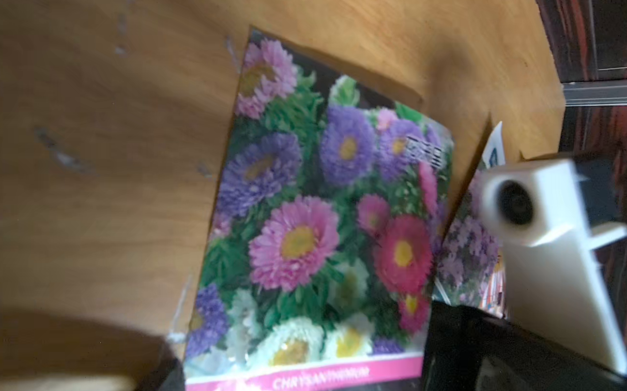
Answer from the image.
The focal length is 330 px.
Is a chrysanthemum packet visible? (Y/N)
=> Y.
Which one is deeper in the image, the spot at (285, 278) or the spot at (181, 224)?
=> The spot at (285, 278).
